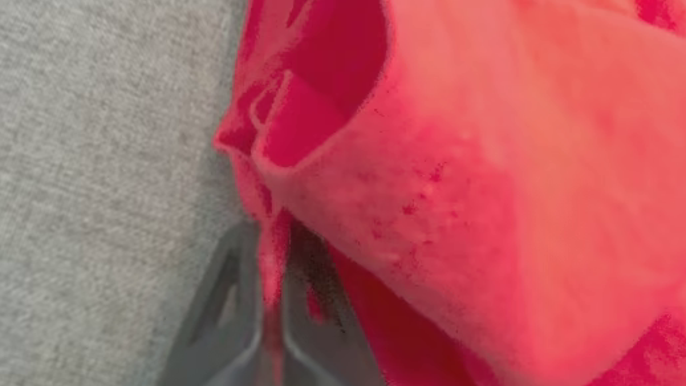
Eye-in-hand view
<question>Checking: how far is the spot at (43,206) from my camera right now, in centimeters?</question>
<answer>10.1</answer>
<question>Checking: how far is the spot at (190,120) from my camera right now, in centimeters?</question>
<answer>12.1</answer>
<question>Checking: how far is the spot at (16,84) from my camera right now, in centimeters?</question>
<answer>10.8</answer>
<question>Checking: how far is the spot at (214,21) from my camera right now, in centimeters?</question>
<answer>13.4</answer>
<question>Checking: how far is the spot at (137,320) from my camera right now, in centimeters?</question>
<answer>10.1</answer>
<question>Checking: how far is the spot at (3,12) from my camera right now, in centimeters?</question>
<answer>11.3</answer>
